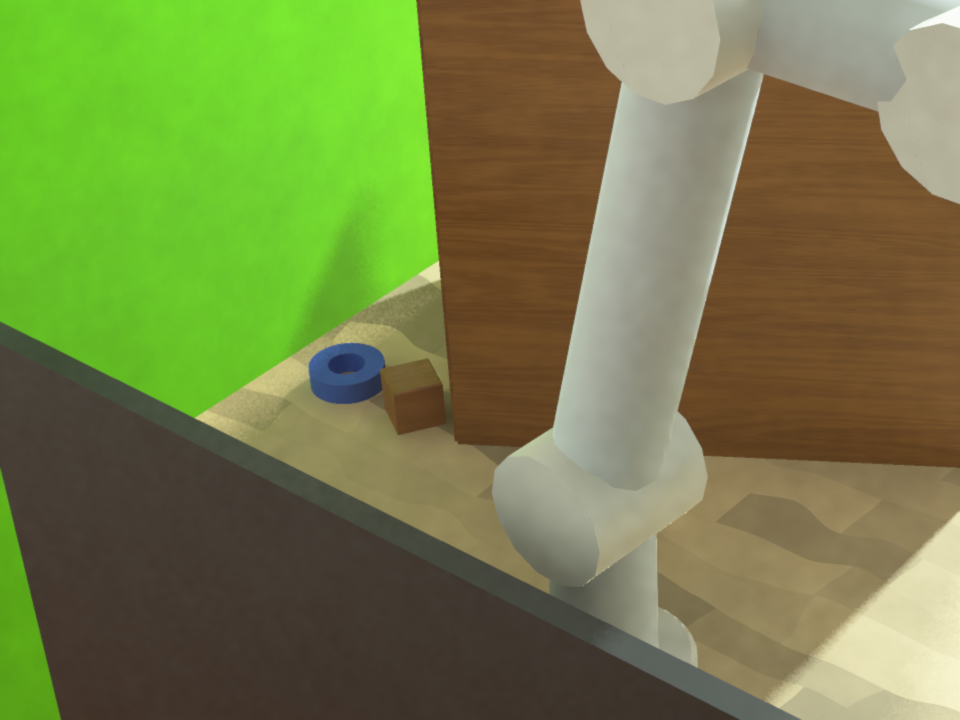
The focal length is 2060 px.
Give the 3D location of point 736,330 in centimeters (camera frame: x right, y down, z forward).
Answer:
(19.5, -2.2, 156.2)

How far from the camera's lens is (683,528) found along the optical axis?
5.112ft

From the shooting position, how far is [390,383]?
1.672m

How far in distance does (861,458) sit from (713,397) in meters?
0.127

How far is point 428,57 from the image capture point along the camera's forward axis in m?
1.476

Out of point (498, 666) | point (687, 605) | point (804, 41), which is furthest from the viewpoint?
point (687, 605)

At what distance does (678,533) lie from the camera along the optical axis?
1.553 metres

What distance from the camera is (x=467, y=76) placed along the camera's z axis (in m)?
1.479

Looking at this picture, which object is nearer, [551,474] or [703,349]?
[551,474]

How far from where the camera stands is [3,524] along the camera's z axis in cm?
195.5

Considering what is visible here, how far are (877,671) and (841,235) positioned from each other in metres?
0.317

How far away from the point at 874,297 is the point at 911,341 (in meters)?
0.048

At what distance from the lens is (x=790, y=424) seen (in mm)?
1602

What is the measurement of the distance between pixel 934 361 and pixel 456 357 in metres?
0.368

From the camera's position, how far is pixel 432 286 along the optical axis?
1.872m

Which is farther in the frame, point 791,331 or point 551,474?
point 791,331

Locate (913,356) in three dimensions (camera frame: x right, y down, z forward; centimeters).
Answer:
(32.6, -0.3, 154.9)

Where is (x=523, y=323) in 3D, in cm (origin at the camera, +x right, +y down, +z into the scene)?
(3.4, -2.8, 159.1)

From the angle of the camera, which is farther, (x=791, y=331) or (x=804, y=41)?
(x=791, y=331)

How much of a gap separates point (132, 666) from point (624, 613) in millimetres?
453

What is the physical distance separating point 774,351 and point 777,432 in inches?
2.99

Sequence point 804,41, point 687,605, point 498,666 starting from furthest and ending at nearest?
point 687,605 → point 498,666 → point 804,41

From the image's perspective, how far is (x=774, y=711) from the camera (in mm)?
1128
